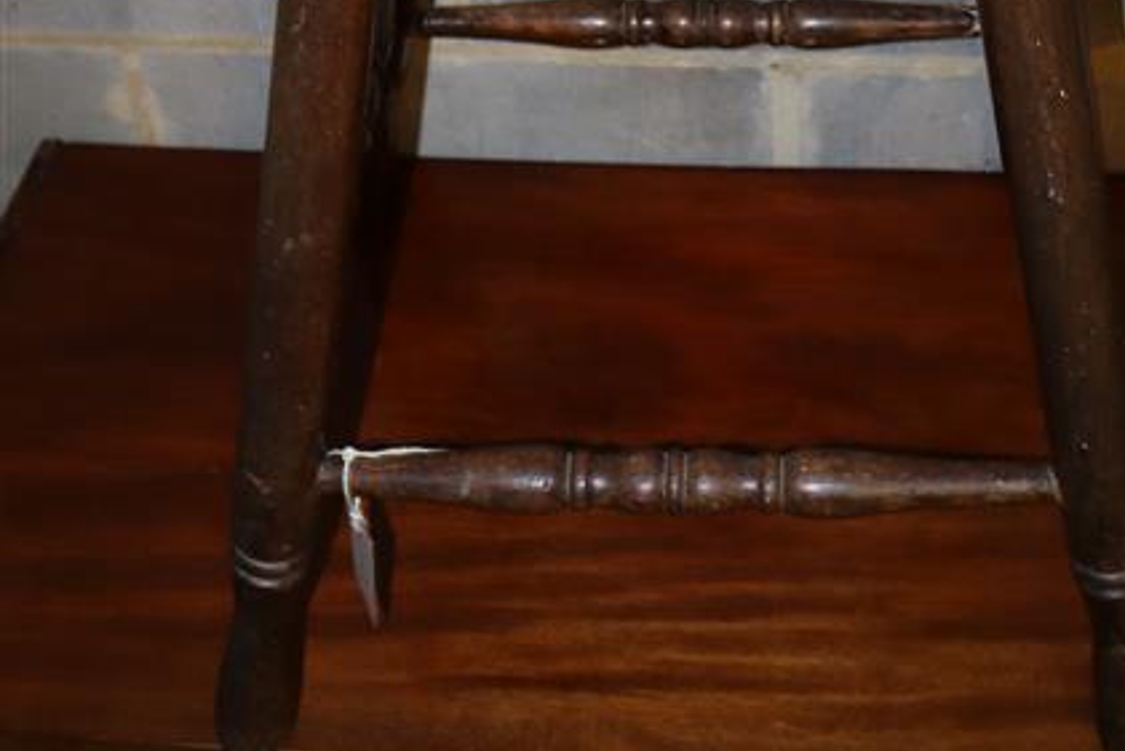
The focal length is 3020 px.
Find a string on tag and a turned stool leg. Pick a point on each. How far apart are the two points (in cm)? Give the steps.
String on tag: at (364, 522), depth ≈ 147.5 cm
Turned stool leg: at (1032, 44), depth ≈ 133.8 cm
Difference in the image plane ≈ 39.2 cm
Depth difference = 147.5 − 133.8 = 13.7 cm
Straight-line distance = √(difference in the image plane² + depth difference²) = √(39.2² + 13.7²) = 41.5 cm
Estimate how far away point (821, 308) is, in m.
1.754
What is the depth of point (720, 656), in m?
1.543
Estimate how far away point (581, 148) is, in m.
1.901
